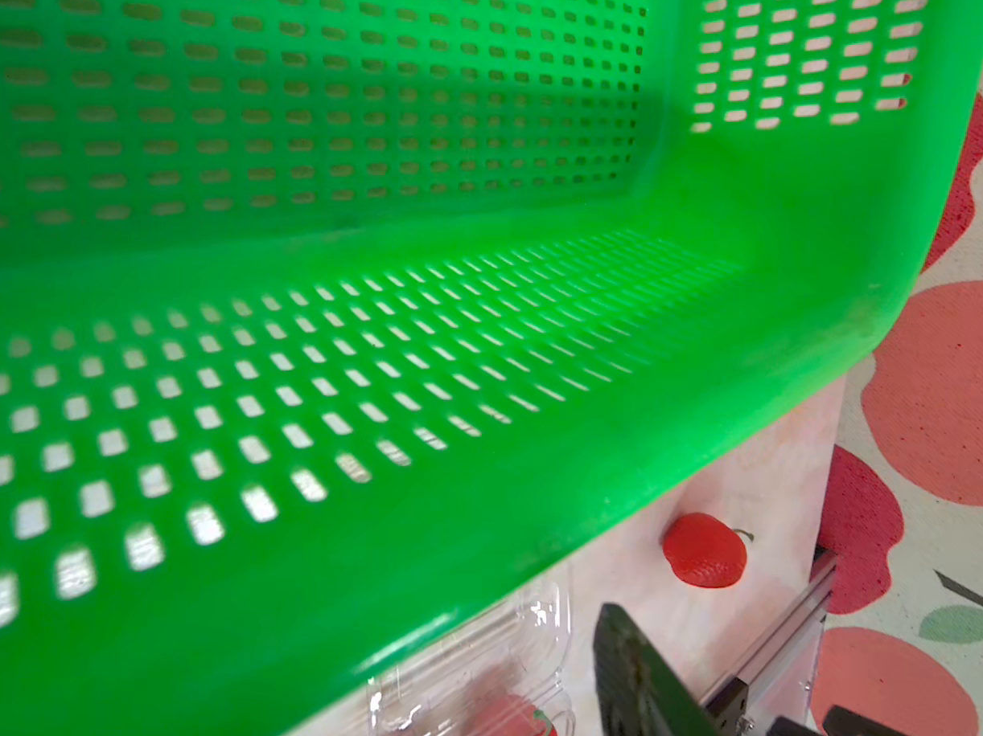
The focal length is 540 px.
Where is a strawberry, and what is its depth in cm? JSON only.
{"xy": [706, 553], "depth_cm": 30.7}
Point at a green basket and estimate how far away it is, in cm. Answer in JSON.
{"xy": [256, 225], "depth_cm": 13.9}
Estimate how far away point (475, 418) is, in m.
0.104
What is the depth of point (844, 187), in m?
0.193
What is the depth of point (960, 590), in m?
0.491
